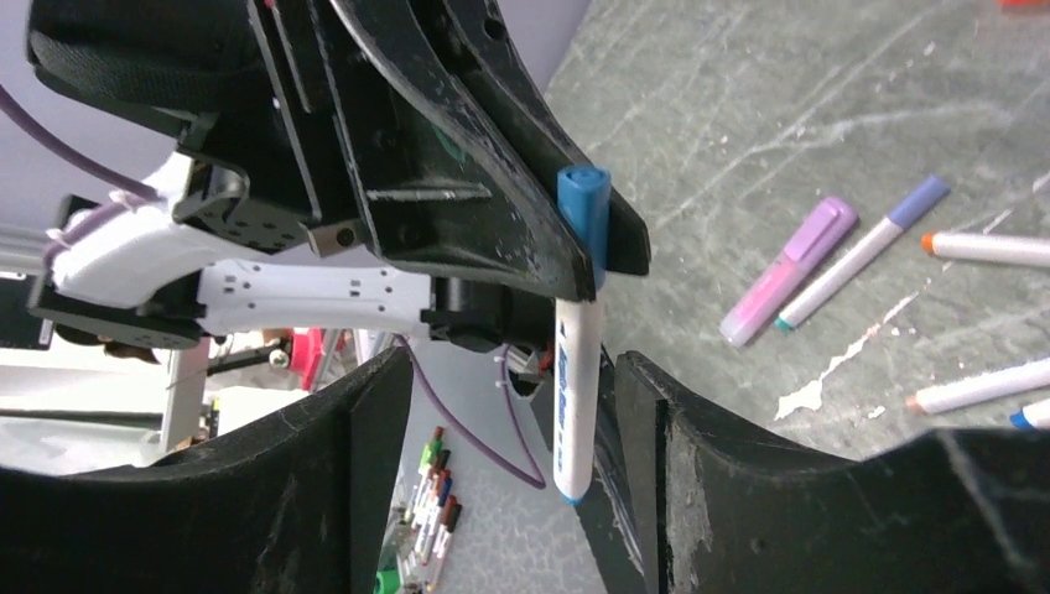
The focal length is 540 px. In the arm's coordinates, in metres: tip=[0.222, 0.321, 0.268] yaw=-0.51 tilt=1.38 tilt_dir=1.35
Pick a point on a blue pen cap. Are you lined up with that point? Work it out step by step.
Blue pen cap: at (585, 214)
Where the gripper would land, going straight down: (927, 422)
Error right in the image ≈ 0.042 m (as if seen from straight overhead; perspective puts the point's pixel left of the landing spot)
Error up in the image ≈ 0.026 m
Image right, in the arm's axes = (cos(yaw), sin(yaw)) = (cos(-0.51), sin(-0.51)) = (0.873, -0.488)
Image up, in the arm's axes = (-sin(yaw), cos(yaw)) = (0.488, 0.873)
Move = error right × image right + error up × image up = 0.042 × (0.873, -0.488) + 0.026 × (0.488, 0.873) = (0.049, 0.002) m
Goal = tip + move = (0.222, 0.321) + (0.049, 0.002) = (0.271, 0.323) m
Length of the move = √(0.049² + 0.002²) = 0.049 m
Lined up (within 0.02 m)? 0.049 ≥ 0.02, so no
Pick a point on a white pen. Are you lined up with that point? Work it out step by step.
White pen: at (573, 396)
Where the gripper would land, going straight down: (927, 422)
Error right in the image ≈ 0.002 m
Error up in the image ≈ -0.007 m (as if seen from straight overhead; perspective puts the point's pixel above the landing spot)
Image right, in the arm's axes = (cos(yaw), sin(yaw)) = (cos(-0.51), sin(-0.51)) = (0.873, -0.488)
Image up, in the arm's axes = (-sin(yaw), cos(yaw)) = (0.488, 0.873)
Move = error right × image right + error up × image up = 0.002 × (0.873, -0.488) + (-0.007) × (0.488, 0.873) = (-0.002, -0.007) m
Goal = tip + move = (0.222, 0.321) + (-0.002, -0.007) = (0.220, 0.314) m
Length of the move = √((-0.002)² + (-0.007)²) = 0.007 m
Lined up (within 0.02 m)? 0.007 < 0.02, so yes
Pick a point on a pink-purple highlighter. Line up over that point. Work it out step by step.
Pink-purple highlighter: at (790, 271)
Where the gripper would land, going straight down: (927, 422)
Error right in the image ≈ -0.051 m
Error up in the image ≈ 0.102 m
Image right, in the arm's axes = (cos(yaw), sin(yaw)) = (cos(-0.51), sin(-0.51)) = (0.873, -0.488)
Image up, in the arm's axes = (-sin(yaw), cos(yaw)) = (0.488, 0.873)
Move = error right × image right + error up × image up = -0.051 × (0.873, -0.488) + 0.102 × (0.488, 0.873) = (0.005, 0.114) m
Goal = tip + move = (0.222, 0.321) + (0.005, 0.114) = (0.227, 0.435) m
Length of the move = √(0.005² + 0.114²) = 0.114 m
Lined up before moving (within 0.02 m)? 0.114 ≥ 0.02, so no
